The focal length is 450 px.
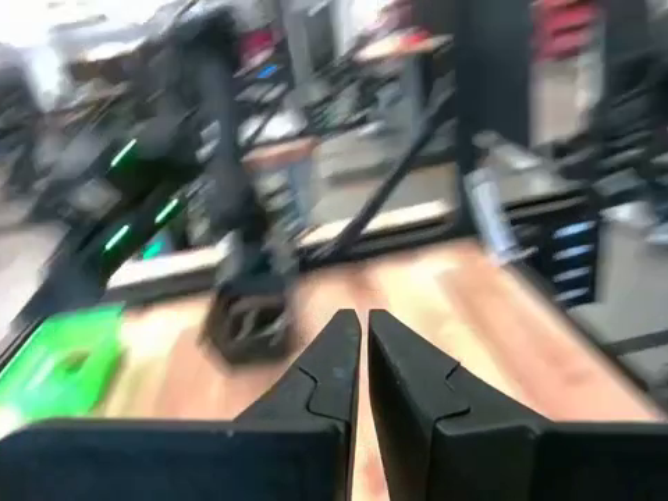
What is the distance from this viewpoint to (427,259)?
72.1 centimetres

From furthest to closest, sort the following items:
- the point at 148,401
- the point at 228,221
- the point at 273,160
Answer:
the point at 273,160
the point at 228,221
the point at 148,401

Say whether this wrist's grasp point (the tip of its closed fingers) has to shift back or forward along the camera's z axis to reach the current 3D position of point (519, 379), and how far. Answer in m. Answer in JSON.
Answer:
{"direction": "forward", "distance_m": 0.349}

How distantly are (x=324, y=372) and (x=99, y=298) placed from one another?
0.433m

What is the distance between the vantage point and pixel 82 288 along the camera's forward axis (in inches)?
16.68

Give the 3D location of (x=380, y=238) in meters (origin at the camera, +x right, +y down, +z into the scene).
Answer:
(0.080, -0.020, 0.785)

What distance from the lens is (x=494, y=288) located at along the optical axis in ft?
2.016

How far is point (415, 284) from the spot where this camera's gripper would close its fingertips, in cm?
56.3

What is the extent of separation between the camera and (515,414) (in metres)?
0.060

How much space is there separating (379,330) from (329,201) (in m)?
3.412

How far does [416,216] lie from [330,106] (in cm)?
135.1

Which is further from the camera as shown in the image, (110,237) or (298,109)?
(298,109)

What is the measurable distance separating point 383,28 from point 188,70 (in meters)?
3.450

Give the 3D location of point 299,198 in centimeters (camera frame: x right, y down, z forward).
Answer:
(-14.1, -21.3, 184.7)

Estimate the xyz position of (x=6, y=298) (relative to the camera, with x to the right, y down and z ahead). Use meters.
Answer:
(-2.254, 0.330, 3.019)

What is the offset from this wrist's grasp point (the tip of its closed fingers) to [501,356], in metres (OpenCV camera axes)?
(0.175, 0.096, 0.384)

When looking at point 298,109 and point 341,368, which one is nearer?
point 341,368

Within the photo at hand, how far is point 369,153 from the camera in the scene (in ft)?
14.017

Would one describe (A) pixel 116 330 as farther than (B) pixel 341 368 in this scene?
Yes

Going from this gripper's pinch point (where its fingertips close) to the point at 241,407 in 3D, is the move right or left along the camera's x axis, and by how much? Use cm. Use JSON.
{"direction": "left", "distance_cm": 10.9}

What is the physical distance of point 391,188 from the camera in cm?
70.8

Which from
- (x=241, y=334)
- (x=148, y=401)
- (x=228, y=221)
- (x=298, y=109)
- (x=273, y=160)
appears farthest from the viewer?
(x=298, y=109)

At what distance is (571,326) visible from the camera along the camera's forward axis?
0.519 meters

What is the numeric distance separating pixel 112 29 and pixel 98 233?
15.584 ft

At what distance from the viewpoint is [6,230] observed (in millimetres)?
4437

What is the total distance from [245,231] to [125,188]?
0.249 metres

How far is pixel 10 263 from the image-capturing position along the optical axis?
3607 millimetres
